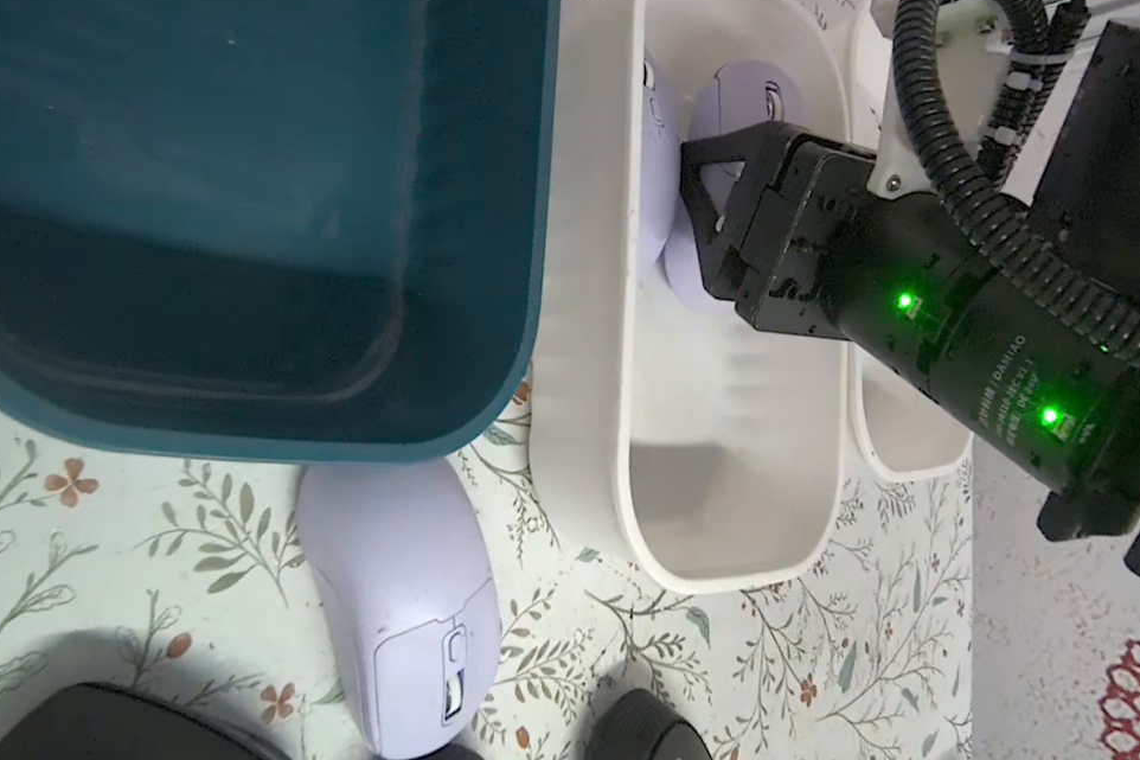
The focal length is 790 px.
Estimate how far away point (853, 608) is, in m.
0.530
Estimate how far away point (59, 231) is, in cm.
22.5
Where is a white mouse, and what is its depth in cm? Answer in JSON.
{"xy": [392, 536], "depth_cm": 25.8}
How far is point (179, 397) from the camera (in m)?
0.241
